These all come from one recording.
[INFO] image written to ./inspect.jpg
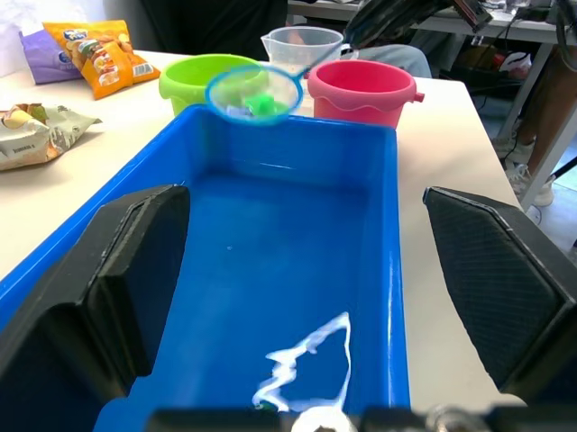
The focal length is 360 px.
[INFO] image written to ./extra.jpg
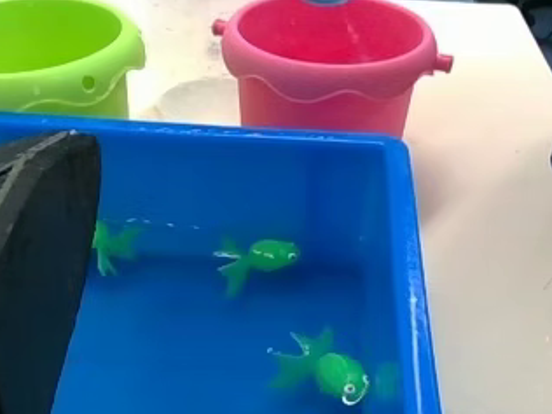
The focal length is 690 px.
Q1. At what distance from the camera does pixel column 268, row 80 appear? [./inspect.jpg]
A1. 34 centimetres

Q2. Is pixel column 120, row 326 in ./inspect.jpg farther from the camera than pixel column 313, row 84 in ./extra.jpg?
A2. no

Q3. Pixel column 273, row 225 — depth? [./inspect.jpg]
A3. 29 centimetres

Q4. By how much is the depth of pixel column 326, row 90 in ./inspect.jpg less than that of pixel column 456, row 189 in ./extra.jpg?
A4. 6 centimetres

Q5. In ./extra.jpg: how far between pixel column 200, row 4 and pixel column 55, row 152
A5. 34 centimetres

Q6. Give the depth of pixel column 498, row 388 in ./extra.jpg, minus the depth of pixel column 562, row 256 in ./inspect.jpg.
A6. 21 centimetres

